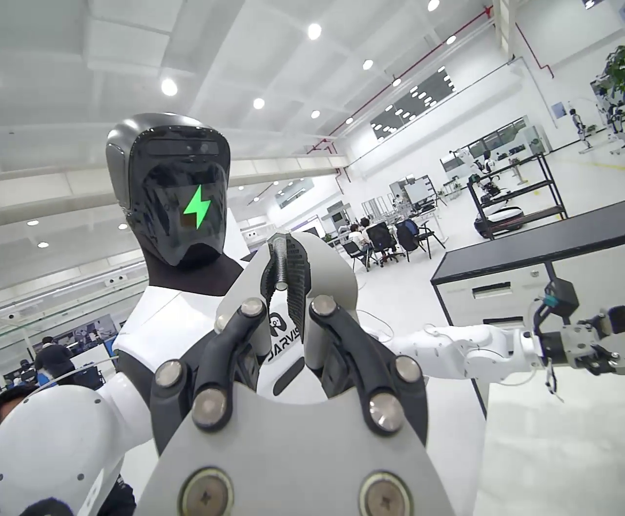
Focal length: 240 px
the point at [505, 153] vs the point at [248, 31] depth delta: 1.58 m
the point at [373, 85] vs the point at [448, 14] depth delta: 1.33 m
the point at [176, 43] vs the point at [169, 347] depth delta: 2.60 m
